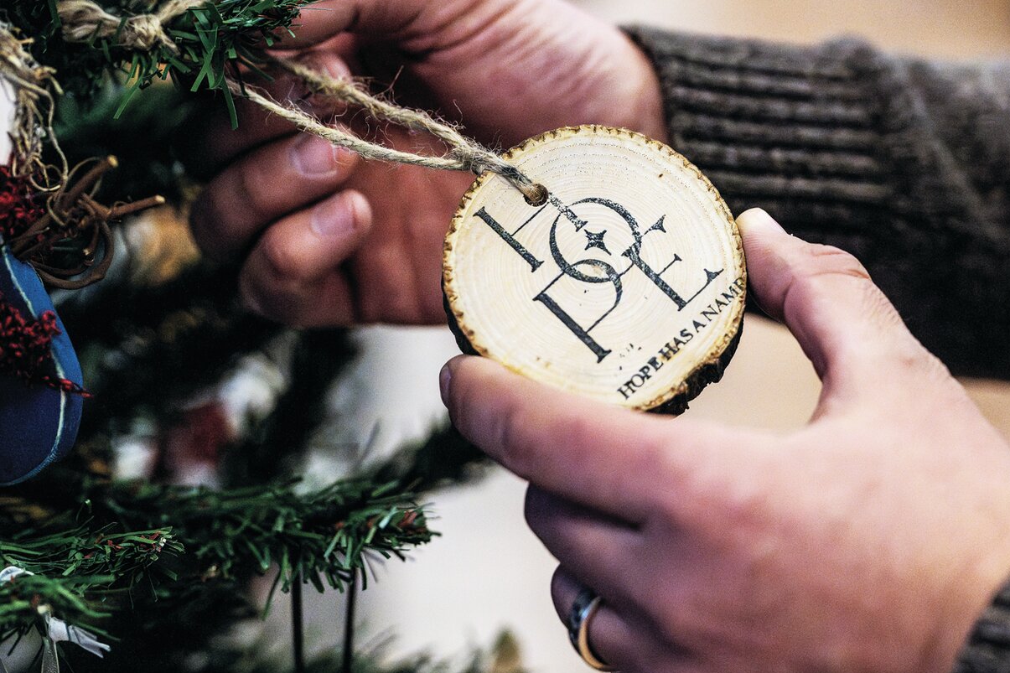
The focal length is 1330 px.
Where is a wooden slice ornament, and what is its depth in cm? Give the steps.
Pixel: (598, 270)
Opposite edges: (455, 220), (742, 319)
Apparent size = √((742 − 455)² + (319 − 220)²) = 304 px
Actual size ≈ 7.1 cm
Distance = focal length × actual size / apparent size = 1330 × 7.1 / 304 = 31.1 cm
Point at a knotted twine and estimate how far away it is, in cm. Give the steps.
Pixel: (324, 85)
Opposite edges: (60, 2), (547, 194)
Apparent size = √((547 − 60)² + (194 − 2)²) = 523 px
Actual size ≈ 12.2 cm
Distance = focal length × actual size / apparent size = 1330 × 12.2 / 523 = 31.0 cm
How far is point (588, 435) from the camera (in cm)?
28.1
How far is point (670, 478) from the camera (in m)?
0.28
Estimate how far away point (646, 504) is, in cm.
27.7
